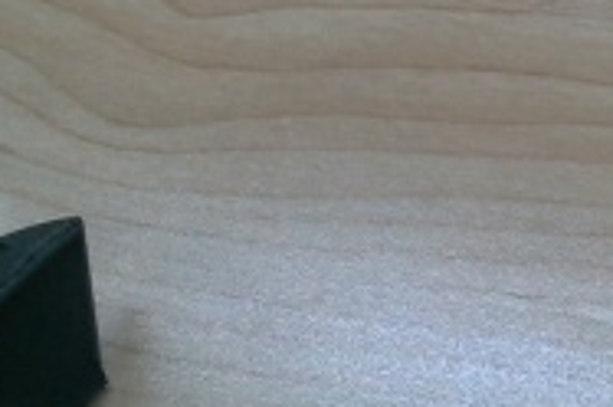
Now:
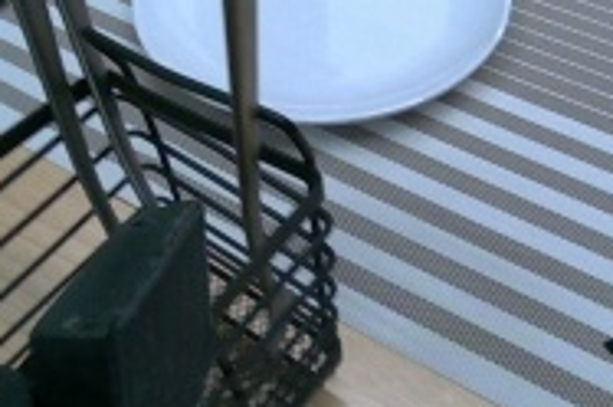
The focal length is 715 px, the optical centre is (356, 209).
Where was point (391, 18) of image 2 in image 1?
out of view
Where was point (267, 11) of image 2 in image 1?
out of view
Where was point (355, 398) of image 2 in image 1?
out of view
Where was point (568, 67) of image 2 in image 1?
out of view
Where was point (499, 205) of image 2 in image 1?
out of view
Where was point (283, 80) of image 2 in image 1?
out of view
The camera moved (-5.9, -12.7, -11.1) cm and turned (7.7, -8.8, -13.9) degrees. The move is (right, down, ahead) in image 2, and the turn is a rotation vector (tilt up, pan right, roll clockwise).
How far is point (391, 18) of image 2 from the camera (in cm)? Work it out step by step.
Match in image 1: out of view, so can't triangulate
Estimated depth ≈ 38.8 cm
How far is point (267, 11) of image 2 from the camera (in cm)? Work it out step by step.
Match in image 1: out of view, so can't triangulate
Estimated depth ≈ 39.2 cm
